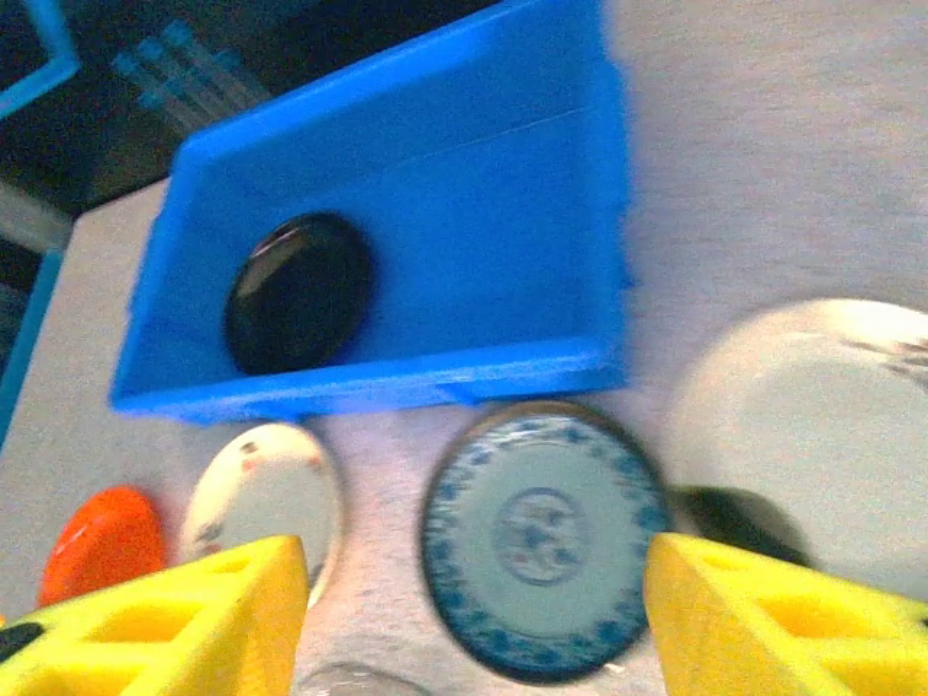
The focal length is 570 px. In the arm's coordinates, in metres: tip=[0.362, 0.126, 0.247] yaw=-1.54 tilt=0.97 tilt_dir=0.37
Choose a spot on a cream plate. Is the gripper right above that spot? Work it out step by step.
Cream plate: at (801, 412)
Spot straight below the gripper: (680, 597)
Offset right in the image ≈ 0.072 m
Offset up in the image ≈ 0.084 m
Image right, in the arm's axes = (cos(yaw), sin(yaw)) = (cos(-1.54), sin(-1.54)) = (0.031, -1.000)
Image up, in the arm's axes = (-sin(yaw), cos(yaw)) = (1.000, 0.031)
Move = offset right * image right + offset up * image up = 0.072 * (0.031, -1.000) + 0.084 * (1.000, 0.031) = (0.086, -0.069) m
Goal = tip + move = (0.362, 0.126) + (0.086, -0.069) = (0.448, 0.057) m
Distance to move = sqrt(0.086^2 + (-0.069)^2) = 0.110 m
Lined up (within 0.02 m)? 0.110 >= 0.02, so no
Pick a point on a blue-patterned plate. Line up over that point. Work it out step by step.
Blue-patterned plate: at (545, 508)
Spot straight below the gripper: (680, 597)
Offset right in the image ≈ -0.067 m
Offset up in the image ≈ 0.049 m
Image right, in the arm's axes = (cos(yaw), sin(yaw)) = (cos(-1.54), sin(-1.54)) = (0.031, -1.000)
Image up, in the arm's axes = (-sin(yaw), cos(yaw)) = (1.000, 0.031)
Move = offset right * image right + offset up * image up = -0.067 * (0.031, -1.000) + 0.049 * (1.000, 0.031) = (0.047, 0.069) m
Goal = tip + move = (0.362, 0.126) + (0.047, 0.069) = (0.409, 0.195) m
Distance to move = sqrt(0.047^2 + 0.069^2) = 0.083 m
Lined up already (within 0.02 m)? 0.083 >= 0.02, so no
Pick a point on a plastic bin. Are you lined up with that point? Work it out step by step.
Plastic bin: at (469, 144)
Spot straight below the gripper: (680, 597)
Offset right in the image ≈ -0.105 m
Offset up in the image ≈ 0.331 m
Image right, in the arm's axes = (cos(yaw), sin(yaw)) = (cos(-1.54), sin(-1.54)) = (0.031, -1.000)
Image up, in the arm's axes = (-sin(yaw), cos(yaw)) = (1.000, 0.031)
Move = offset right * image right + offset up * image up = -0.105 * (0.031, -1.000) + 0.331 * (1.000, 0.031) = (0.328, 0.115) m
Goal = tip + move = (0.362, 0.126) + (0.328, 0.115) = (0.690, 0.241) m
Distance to move = sqrt(0.328^2 + 0.115^2) = 0.348 m
Lined up (within 0.02 m)? 0.348 >= 0.02, so no
